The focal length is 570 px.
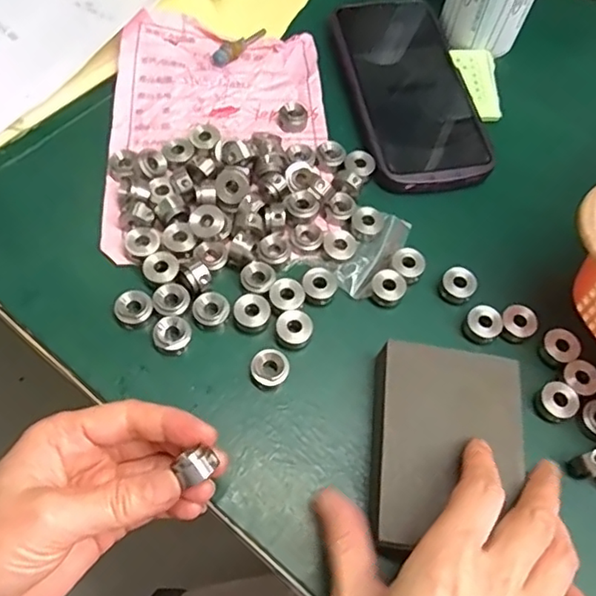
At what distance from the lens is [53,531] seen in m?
0.21

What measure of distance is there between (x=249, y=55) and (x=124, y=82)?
9.2 cm

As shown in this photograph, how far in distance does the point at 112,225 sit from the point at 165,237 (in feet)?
0.11

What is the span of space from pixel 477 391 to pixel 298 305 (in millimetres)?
103

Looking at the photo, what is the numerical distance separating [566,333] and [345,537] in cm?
16.8

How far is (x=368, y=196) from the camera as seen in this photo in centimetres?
36.7

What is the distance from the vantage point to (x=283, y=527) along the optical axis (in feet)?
0.89

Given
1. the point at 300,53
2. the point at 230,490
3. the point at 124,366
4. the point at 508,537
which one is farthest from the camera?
the point at 300,53

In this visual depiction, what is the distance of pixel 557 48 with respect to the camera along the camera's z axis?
559mm

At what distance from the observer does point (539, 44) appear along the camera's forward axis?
1.846ft

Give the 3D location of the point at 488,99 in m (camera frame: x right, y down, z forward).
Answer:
(0.134, -0.140, 0.406)

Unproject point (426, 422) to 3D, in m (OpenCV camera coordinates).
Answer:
(0.062, 0.059, 0.275)

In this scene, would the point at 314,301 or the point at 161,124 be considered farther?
the point at 161,124

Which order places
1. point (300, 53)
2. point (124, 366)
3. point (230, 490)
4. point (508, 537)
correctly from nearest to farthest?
1. point (508, 537)
2. point (230, 490)
3. point (124, 366)
4. point (300, 53)

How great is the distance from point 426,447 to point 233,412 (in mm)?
97

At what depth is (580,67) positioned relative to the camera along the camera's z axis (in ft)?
1.83

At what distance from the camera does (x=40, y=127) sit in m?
0.37

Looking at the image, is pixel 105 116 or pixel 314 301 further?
pixel 105 116

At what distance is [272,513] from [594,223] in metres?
0.21

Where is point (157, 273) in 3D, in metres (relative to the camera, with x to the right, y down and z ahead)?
(-0.078, -0.013, 0.320)

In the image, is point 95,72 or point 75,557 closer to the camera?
point 75,557

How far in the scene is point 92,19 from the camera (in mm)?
405

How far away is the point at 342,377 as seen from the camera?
0.32 meters
